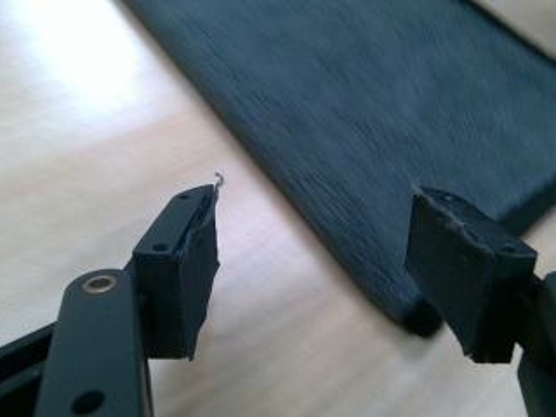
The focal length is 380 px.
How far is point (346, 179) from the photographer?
0.491ft

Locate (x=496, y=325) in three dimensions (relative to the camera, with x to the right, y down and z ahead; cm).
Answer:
(4.2, 2.2, 7.2)

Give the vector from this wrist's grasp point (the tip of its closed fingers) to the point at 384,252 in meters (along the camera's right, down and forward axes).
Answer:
(0.029, 0.008, 0.022)

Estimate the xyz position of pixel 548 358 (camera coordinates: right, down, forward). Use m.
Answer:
(0.044, 0.025, 0.062)

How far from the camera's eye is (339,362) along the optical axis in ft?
0.376

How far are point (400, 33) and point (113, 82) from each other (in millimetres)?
156

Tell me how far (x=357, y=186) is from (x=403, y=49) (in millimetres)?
104

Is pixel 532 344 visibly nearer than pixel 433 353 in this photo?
Yes

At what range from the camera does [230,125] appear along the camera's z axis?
157 mm

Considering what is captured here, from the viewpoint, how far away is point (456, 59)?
0.210 m

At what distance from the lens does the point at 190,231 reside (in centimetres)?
7.8

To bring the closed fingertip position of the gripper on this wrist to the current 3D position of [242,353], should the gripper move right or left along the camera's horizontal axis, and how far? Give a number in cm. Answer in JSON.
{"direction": "left", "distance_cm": 2.0}

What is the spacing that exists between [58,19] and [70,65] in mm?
33

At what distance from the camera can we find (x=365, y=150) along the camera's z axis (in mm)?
160

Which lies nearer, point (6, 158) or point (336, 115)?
point (6, 158)

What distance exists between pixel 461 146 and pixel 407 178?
1.51 inches

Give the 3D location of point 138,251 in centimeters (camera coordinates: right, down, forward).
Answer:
(-2.6, 0.8, 7.0)

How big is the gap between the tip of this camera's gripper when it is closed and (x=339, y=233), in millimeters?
27

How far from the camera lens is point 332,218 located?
140 mm

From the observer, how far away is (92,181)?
0.431 ft

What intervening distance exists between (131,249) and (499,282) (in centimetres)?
10.2

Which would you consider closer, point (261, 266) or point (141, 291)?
point (141, 291)

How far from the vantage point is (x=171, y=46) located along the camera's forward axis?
0.576ft

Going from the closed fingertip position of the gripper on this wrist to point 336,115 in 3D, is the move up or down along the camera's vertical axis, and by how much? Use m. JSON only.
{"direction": "up", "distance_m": 0.049}

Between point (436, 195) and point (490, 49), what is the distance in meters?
0.178

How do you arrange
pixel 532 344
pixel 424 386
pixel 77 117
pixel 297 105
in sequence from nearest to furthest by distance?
pixel 532 344 < pixel 424 386 < pixel 77 117 < pixel 297 105

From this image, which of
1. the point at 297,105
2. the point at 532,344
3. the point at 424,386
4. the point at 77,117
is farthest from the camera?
the point at 297,105
